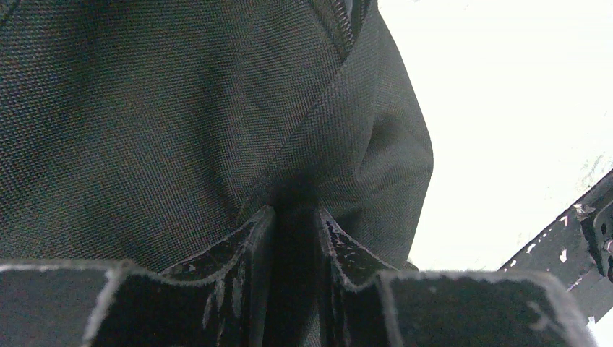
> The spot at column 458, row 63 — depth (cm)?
19.3 cm
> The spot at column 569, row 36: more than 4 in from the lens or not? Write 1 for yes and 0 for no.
1
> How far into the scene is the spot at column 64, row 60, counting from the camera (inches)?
3.8 in
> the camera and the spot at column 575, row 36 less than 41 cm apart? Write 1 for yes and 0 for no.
1
